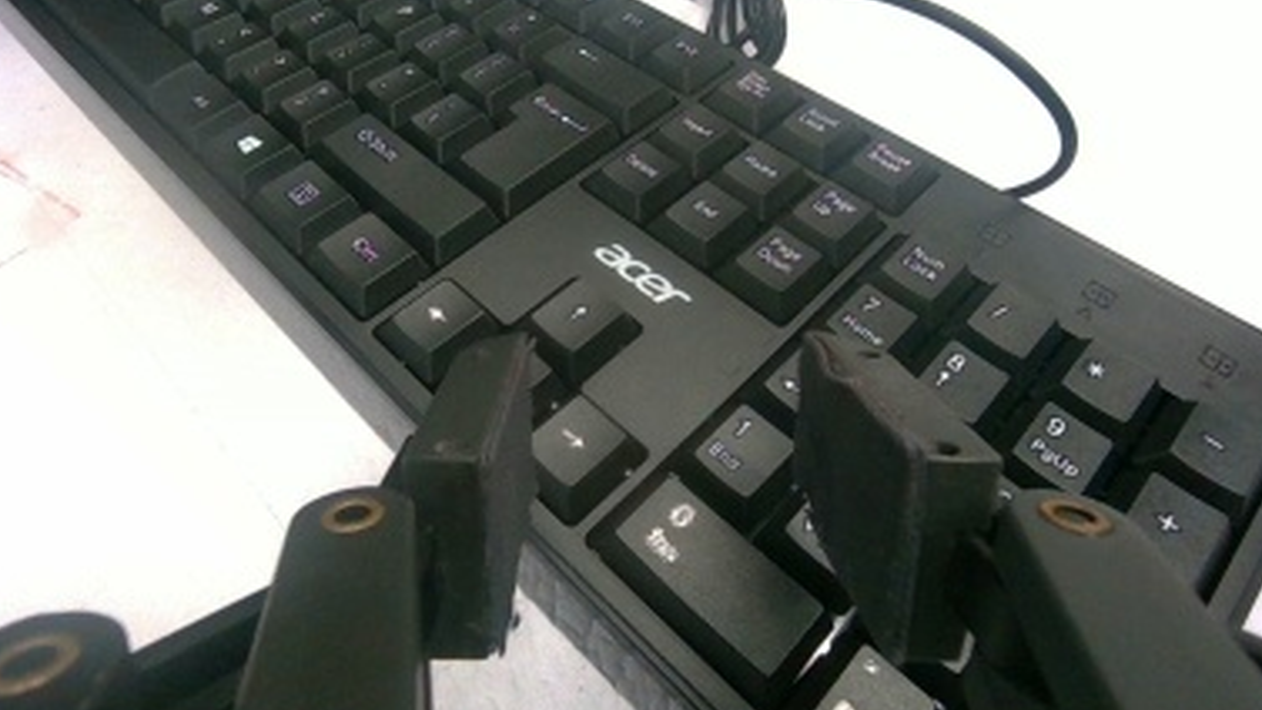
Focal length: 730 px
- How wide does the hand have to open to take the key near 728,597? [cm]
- 1.8 cm
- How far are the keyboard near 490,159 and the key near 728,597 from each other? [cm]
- 10.7 cm
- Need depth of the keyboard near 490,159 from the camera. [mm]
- 164 mm
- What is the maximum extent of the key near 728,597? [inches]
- 1.3 in
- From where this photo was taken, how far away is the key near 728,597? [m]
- 0.110 m
